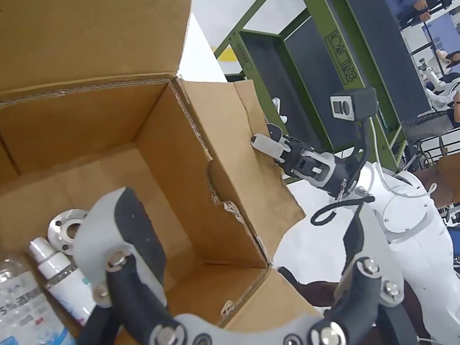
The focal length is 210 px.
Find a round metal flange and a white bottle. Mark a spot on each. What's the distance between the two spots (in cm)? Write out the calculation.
Round metal flange: at (63, 226), depth ≈ 23.4 cm
White bottle: at (67, 284), depth ≈ 21.4 cm
Gap in the image plane ≈ 6.1 cm
Depth gap = 23.4 - 21.4 = 2.0 cm
Straight-line distance = √(gap in the image plane² + depth gap²) = √(6.1² + 2.0²) = 6.4 cm
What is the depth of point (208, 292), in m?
0.251
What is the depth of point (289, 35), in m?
1.019
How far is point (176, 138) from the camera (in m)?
0.254
